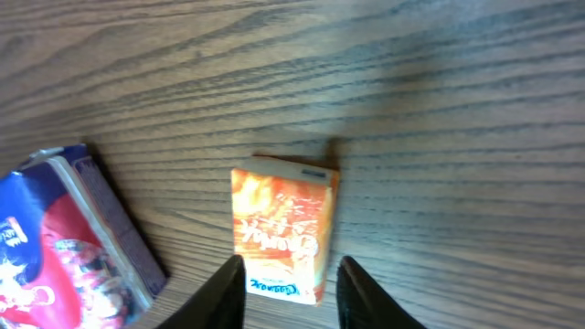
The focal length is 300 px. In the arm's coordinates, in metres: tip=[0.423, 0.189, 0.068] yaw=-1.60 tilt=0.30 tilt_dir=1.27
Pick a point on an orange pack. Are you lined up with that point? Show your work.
Orange pack: pixel (283, 190)
Spot straight below the gripper: (314, 217)
Gap right in the picture ~ -0.013 m
Gap up in the picture ~ 0.011 m
Picture right, in the arm's axes = (cos(yaw), sin(yaw)) = (cos(-1.60), sin(-1.60)) = (-0.029, -1.000)
Picture up, in the arm's axes = (-sin(yaw), cos(yaw)) = (1.000, -0.029)
Move = gap right * picture right + gap up * picture up = -0.013 * (-0.029, -1.000) + 0.011 * (1.000, -0.029) = (0.011, 0.013) m
Goal = tip + move = (0.423, 0.189) + (0.011, 0.013) = (0.434, 0.202) m
Length of the move = sqrt(0.011**2 + 0.013**2) = 0.017 m
Lined up (within 0.02 m)? 0.017 < 0.02, so yes
